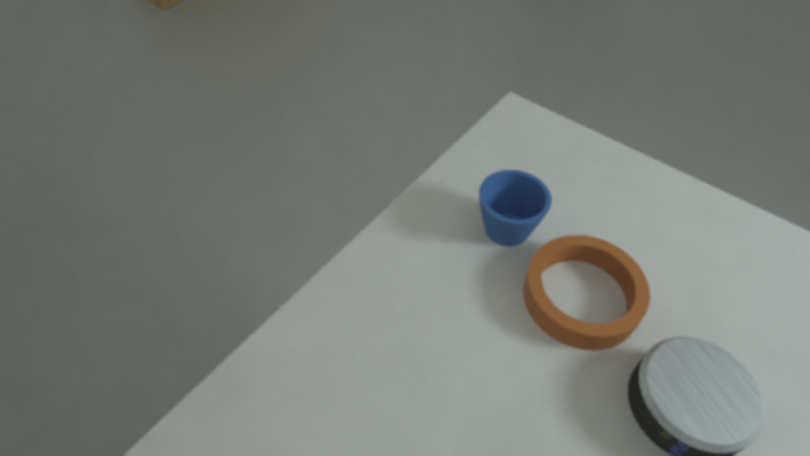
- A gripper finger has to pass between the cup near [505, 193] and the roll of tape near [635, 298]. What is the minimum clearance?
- 16 mm
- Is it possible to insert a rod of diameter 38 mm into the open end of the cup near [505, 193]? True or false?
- True
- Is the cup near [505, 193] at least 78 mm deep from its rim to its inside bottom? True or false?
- False
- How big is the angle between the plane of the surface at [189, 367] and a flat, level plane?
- 0 deg
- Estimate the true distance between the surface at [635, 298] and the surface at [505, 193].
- 144 mm
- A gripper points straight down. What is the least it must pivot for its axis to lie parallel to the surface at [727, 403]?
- 90 deg
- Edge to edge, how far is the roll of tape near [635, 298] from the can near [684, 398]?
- 20 mm
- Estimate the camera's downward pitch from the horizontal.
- 51 deg
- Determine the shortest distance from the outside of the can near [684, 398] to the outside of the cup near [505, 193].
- 130 mm
